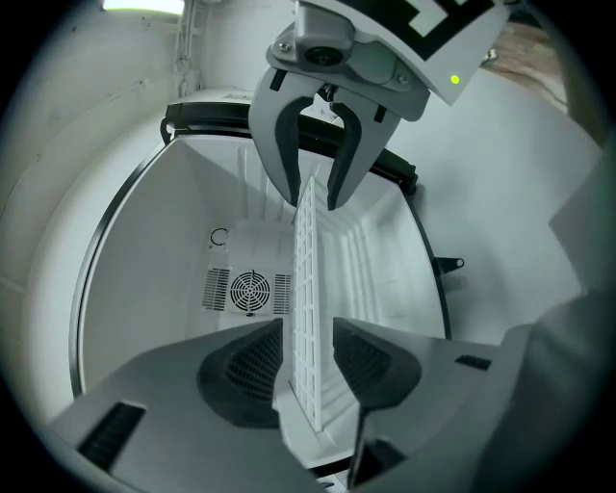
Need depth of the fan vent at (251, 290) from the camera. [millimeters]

307mm

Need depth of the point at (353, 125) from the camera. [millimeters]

71mm

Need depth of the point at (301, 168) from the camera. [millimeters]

241mm

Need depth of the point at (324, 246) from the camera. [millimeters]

404mm

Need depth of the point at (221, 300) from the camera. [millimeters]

275mm

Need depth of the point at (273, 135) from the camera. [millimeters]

76mm

